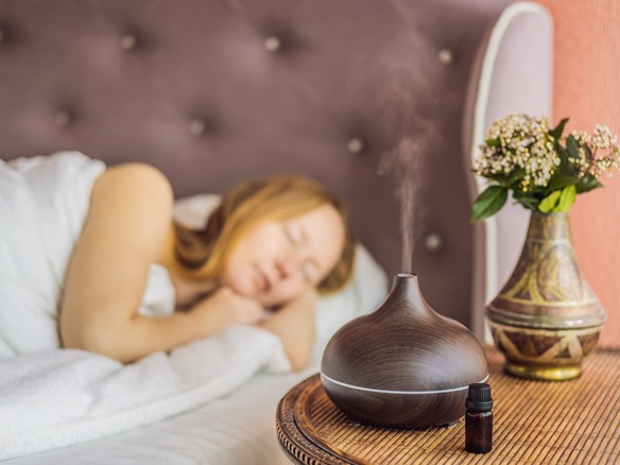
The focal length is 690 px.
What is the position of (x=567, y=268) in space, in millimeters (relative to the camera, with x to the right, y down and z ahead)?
(326, 45, 866)

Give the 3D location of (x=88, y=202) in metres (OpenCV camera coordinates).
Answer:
(-0.38, -0.05, 1.21)

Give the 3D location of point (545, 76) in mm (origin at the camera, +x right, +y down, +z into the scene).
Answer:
(446, -295, 1300)

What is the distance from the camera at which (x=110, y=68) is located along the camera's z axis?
1.51 metres

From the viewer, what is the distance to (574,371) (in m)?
0.88

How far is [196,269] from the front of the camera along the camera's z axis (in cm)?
137

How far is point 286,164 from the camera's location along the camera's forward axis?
4.78ft

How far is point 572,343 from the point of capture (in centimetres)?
84

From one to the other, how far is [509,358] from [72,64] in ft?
3.69

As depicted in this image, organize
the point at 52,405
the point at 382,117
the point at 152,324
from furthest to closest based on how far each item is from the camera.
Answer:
1. the point at 382,117
2. the point at 152,324
3. the point at 52,405

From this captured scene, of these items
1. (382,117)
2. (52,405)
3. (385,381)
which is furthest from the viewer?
(382,117)

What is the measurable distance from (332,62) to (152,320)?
2.09 ft

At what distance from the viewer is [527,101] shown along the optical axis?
128 centimetres

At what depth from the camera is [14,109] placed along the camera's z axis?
1.54 m

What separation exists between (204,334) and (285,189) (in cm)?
34

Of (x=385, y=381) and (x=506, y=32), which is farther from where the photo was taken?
(x=506, y=32)

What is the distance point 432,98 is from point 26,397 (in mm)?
929

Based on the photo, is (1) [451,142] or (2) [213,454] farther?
(1) [451,142]

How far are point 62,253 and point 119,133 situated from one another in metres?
0.44

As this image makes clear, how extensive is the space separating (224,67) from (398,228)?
0.50 meters

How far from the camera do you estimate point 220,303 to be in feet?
4.22

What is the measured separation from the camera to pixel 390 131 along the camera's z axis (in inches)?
55.5

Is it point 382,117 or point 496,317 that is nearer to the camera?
point 496,317
